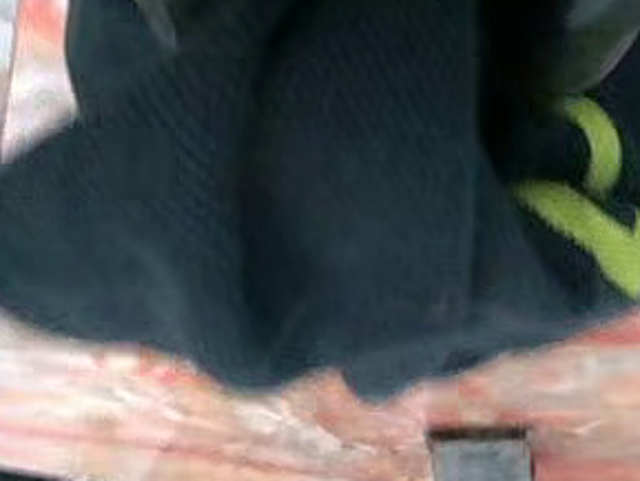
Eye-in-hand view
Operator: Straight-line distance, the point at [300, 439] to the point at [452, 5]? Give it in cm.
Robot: Just about 51.7 centimeters.
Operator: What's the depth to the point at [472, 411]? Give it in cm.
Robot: Roughly 49.5 centimeters.
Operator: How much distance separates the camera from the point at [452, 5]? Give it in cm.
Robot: Depth: 6.3 centimeters.
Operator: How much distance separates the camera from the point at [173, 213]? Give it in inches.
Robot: Roughly 2.6 inches.
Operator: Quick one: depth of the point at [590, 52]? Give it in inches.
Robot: It's roughly 2.9 inches from the lens.
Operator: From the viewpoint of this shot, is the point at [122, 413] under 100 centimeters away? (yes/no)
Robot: yes
